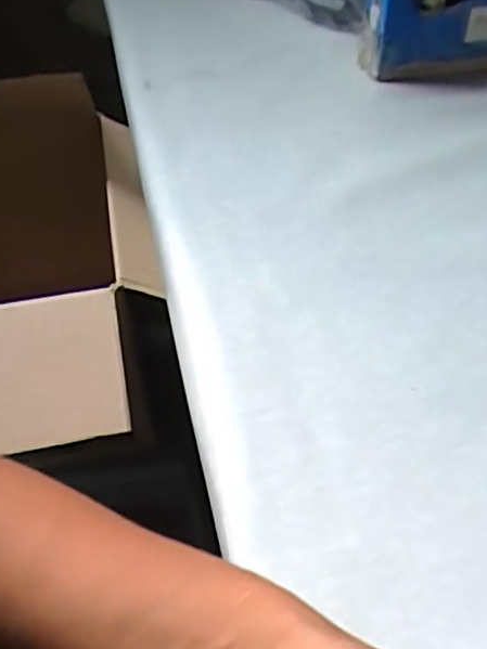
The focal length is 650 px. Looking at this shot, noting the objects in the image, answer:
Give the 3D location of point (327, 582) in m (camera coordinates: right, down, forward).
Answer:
(0.039, 0.119, 0.300)

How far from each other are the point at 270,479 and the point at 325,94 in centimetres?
39.4

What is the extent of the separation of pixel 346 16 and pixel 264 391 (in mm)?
451

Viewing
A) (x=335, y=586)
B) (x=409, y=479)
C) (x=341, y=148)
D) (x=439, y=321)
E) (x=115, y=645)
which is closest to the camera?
(x=115, y=645)

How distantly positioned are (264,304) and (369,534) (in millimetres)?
161

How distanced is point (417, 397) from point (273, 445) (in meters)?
0.088

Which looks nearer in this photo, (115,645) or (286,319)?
(115,645)

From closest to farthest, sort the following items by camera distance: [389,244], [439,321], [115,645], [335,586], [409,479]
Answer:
[115,645]
[335,586]
[409,479]
[439,321]
[389,244]

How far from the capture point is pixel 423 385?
0.371 metres

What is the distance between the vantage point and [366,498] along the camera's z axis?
0.327 m

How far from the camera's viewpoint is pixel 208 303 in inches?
16.72

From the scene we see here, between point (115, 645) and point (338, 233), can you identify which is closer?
point (115, 645)

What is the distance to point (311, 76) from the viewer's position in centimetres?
61.5

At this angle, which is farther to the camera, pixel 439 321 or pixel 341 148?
pixel 341 148

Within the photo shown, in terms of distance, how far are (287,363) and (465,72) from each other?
369 mm

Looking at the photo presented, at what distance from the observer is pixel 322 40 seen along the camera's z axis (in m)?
0.638

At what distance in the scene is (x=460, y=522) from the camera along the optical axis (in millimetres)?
317

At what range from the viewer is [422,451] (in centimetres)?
34.4

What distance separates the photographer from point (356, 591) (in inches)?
11.71

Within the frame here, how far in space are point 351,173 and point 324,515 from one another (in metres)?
0.278

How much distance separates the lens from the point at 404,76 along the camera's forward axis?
0.585m

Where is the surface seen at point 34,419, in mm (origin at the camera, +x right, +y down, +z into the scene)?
(-175, 80, 556)

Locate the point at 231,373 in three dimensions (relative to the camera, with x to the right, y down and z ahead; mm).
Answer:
(-7, 29, 383)
